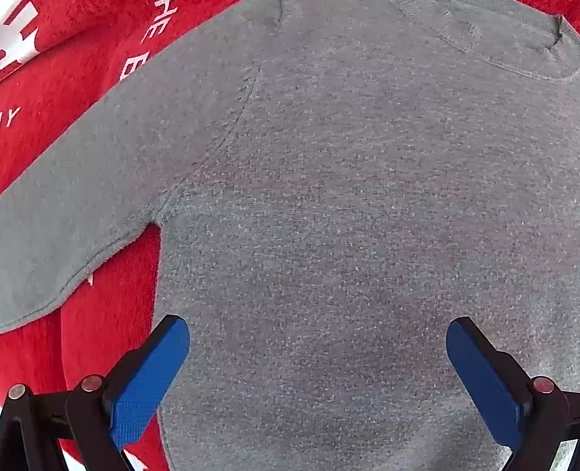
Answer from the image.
Say the depth of the small grey knit sweater at pixel (363, 198).

About 222 mm from the camera.

Need depth of the point at (218, 317) from the camera.

223 mm or so.

What's the range from the camera to the point at (192, 214)?

238 mm from the camera.

